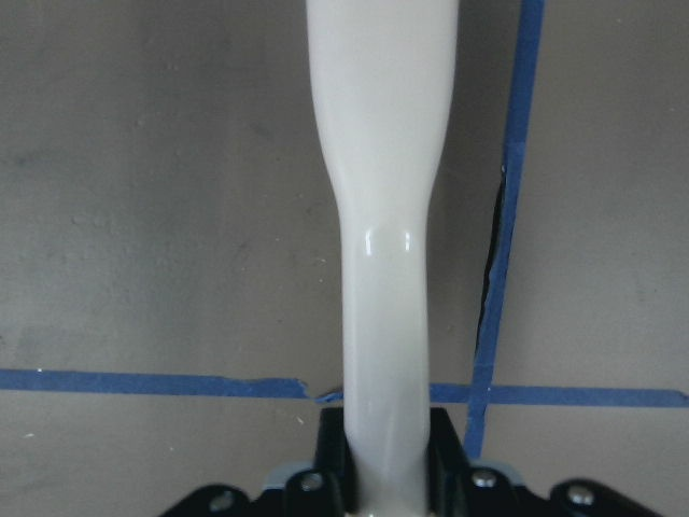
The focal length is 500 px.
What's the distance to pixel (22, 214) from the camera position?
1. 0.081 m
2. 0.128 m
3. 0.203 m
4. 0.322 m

3. 0.203 m

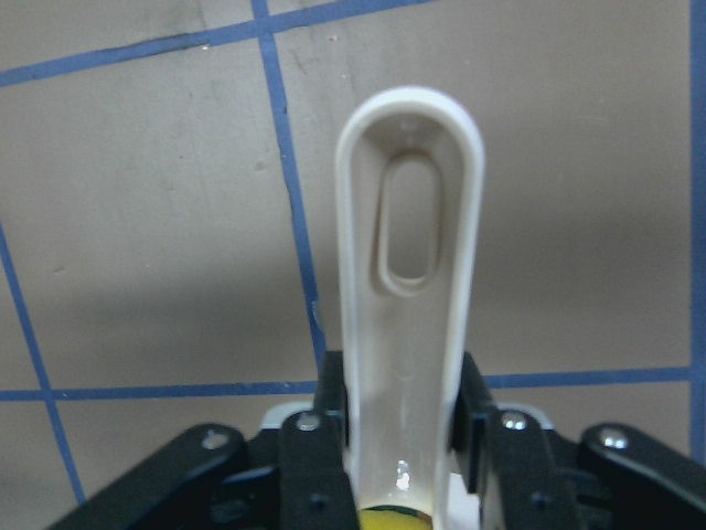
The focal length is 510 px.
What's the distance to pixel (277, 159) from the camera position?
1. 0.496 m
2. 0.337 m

2. 0.337 m

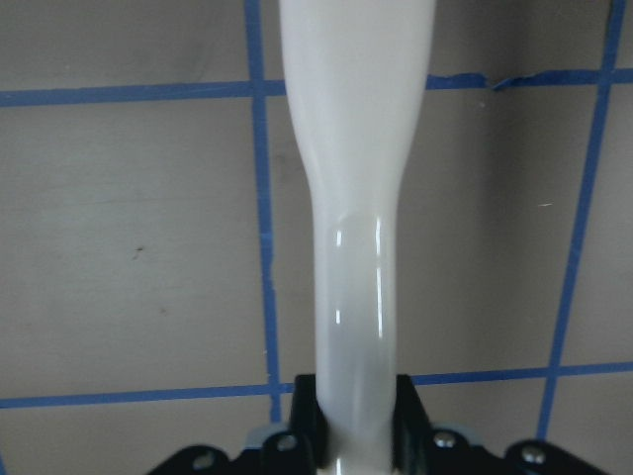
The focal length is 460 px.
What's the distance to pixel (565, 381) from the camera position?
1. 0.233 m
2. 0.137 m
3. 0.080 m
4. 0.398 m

4. 0.398 m

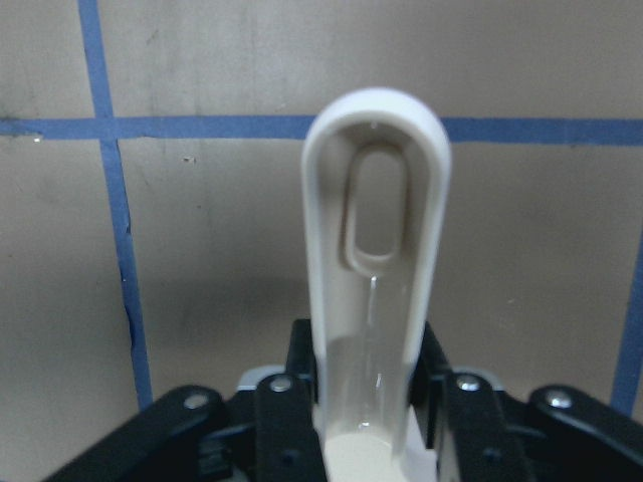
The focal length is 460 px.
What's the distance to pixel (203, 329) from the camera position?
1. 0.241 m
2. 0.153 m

1. 0.241 m

